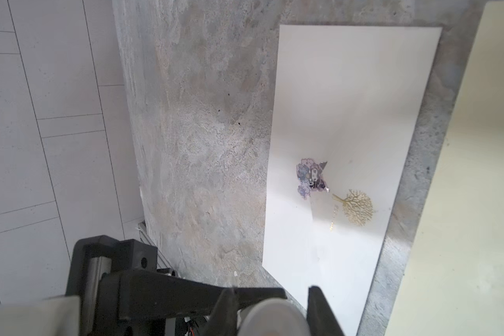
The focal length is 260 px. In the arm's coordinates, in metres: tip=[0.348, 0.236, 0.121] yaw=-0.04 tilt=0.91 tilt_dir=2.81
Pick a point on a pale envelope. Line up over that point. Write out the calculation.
Pale envelope: at (346, 112)
Going straight down, the gripper lands at: (397, 214)
Gap right in the picture ≈ -0.038 m
Gap up in the picture ≈ 0.055 m
Picture right, in the arm's axes = (cos(yaw), sin(yaw)) = (cos(-0.04), sin(-0.04)) = (0.999, -0.040)
Picture up, in the arm's axes = (-sin(yaw), cos(yaw)) = (0.040, 0.999)
Move = gap right × picture right + gap up × picture up = -0.038 × (0.999, -0.040) + 0.055 × (0.040, 0.999) = (-0.036, 0.056) m
Target = tip + move = (0.348, 0.236) + (-0.036, 0.056) = (0.312, 0.292) m
Length of the move = √((-0.036)² + 0.056²) = 0.067 m
Lined up before the move (within 0.02 m)? 0.067 ≥ 0.02, so no
